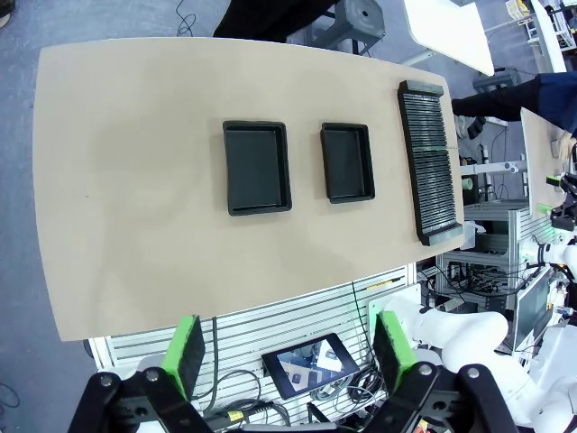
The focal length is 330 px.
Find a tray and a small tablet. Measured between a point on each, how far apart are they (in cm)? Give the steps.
Tray: at (255, 144), depth ≈ 67.9 cm
Small tablet: at (303, 367), depth ≈ 83.3 cm
Offset in the image plane ≈ 57.5 cm
Depth offset = 83.3 - 67.9 = 15.4 cm
Total distance = √(offset in the image plane² + depth offset²) = √(57.5² + 15.4²) = 59.5 cm
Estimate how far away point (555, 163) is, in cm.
158.9
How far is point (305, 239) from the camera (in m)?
0.741
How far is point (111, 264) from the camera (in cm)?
55.3
